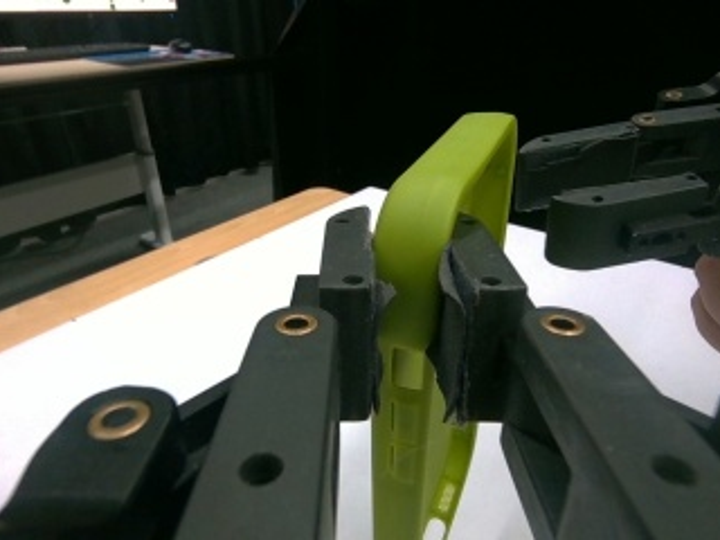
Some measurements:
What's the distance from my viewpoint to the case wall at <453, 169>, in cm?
About 11.4 centimetres.
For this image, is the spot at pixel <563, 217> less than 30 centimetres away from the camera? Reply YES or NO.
YES
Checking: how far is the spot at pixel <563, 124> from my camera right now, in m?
It's roughly 1.093 metres from the lens.
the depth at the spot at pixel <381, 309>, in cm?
That's 9.6 centimetres.
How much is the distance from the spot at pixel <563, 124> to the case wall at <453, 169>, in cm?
About 111.4 centimetres apart.
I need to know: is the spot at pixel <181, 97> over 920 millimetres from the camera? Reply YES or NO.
YES
